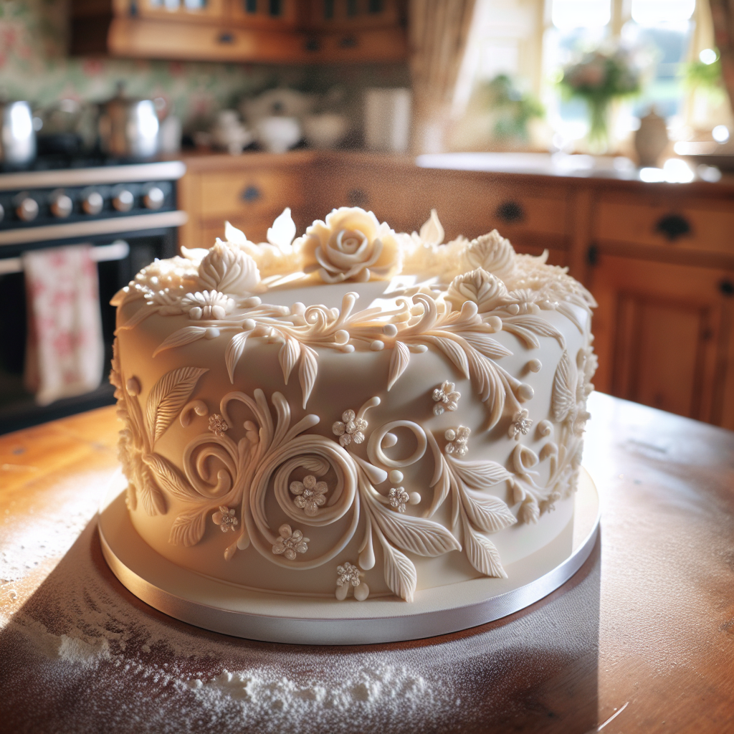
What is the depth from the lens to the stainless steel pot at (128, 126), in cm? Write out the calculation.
Edges: (119, 87), (119, 157)
Physical span parallel to the image plane ~ 24.3 cm
Apparent span = 157 - 87 = 70 px
Focal length ~ 790 px
Depth = focal length * physical span / apparent span = 790 * 24.3 / 70 = 274.2 cm
